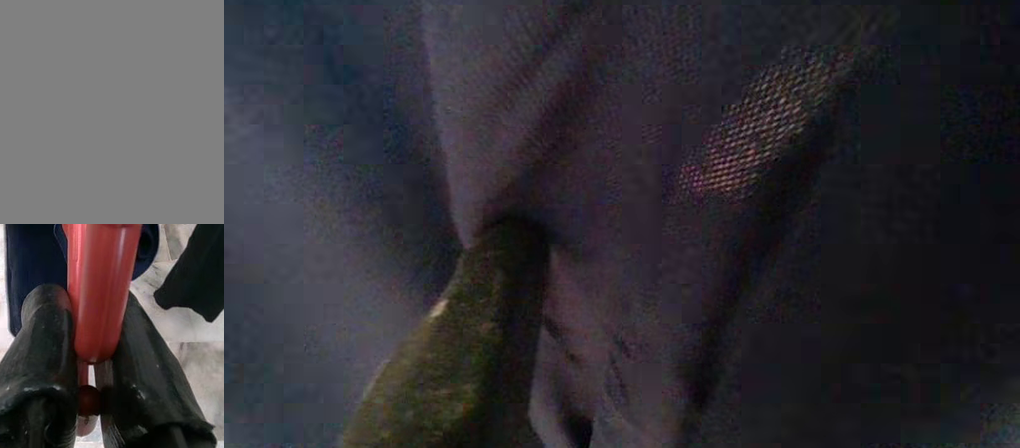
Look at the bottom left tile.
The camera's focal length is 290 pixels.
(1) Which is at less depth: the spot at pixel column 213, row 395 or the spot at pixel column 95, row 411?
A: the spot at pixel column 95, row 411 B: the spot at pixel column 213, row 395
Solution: A: the spot at pixel column 95, row 411
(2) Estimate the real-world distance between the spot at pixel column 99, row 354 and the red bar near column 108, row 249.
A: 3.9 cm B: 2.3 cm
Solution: B: 2.3 cm
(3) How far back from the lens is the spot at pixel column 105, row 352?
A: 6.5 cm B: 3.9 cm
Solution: A: 6.5 cm
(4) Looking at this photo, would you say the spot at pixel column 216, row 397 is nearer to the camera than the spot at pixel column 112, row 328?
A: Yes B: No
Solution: B: No
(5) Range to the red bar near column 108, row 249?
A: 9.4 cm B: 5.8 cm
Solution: B: 5.8 cm
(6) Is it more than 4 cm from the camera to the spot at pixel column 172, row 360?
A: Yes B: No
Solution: A: Yes
